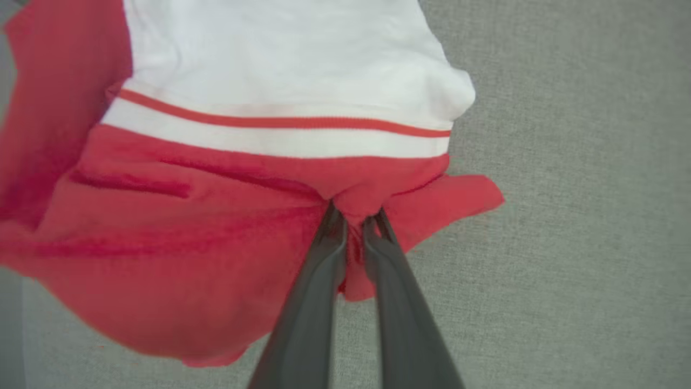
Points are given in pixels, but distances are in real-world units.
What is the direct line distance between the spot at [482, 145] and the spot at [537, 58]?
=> 6.5 cm
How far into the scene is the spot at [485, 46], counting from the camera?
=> 15.5 cm
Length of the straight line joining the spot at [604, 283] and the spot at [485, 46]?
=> 16.4 cm
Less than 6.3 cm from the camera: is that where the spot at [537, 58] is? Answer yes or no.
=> no
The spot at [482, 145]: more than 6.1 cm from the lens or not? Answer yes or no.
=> yes
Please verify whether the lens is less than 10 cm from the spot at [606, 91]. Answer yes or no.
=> no
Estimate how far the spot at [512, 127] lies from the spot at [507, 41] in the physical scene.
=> 5.2 cm
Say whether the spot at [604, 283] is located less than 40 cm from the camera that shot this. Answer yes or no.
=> yes
